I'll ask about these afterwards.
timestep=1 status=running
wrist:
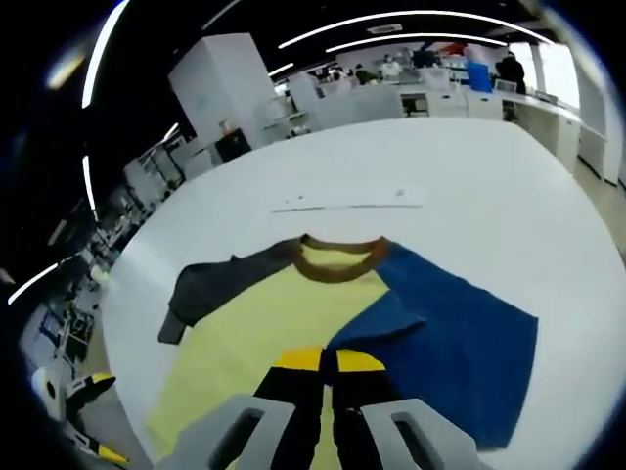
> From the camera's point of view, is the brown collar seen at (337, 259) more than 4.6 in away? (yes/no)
yes
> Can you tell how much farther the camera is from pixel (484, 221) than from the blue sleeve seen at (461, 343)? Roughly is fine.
3 in
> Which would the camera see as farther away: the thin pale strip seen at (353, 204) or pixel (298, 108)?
pixel (298, 108)
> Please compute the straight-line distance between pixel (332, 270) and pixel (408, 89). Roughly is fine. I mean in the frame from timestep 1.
88 in
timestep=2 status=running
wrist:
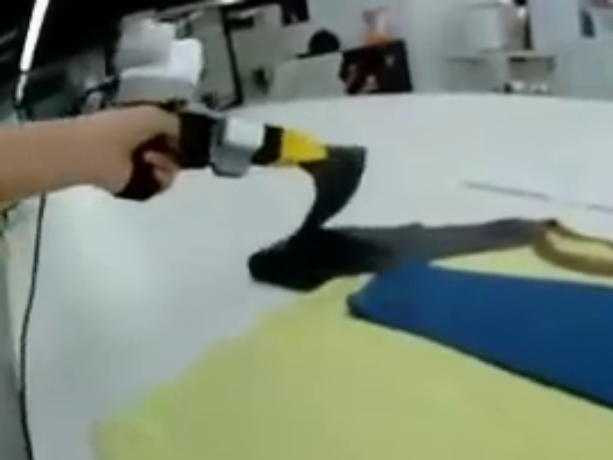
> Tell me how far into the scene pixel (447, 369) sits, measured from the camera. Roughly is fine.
12 in
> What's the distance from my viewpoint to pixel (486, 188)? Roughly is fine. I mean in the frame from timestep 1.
10 in
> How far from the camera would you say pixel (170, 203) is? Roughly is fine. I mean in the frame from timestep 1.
45 in
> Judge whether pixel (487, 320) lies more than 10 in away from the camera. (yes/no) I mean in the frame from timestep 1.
no
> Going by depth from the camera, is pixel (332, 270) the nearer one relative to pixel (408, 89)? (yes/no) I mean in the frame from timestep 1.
yes
